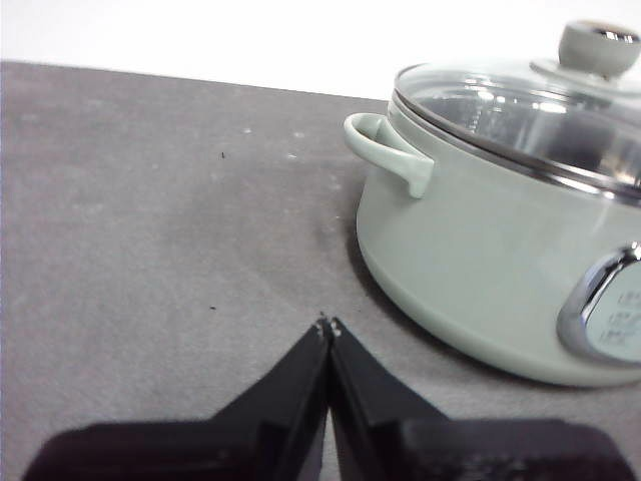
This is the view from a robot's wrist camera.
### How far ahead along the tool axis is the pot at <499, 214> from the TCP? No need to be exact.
About 4 inches.

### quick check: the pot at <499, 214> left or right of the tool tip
The answer is right.

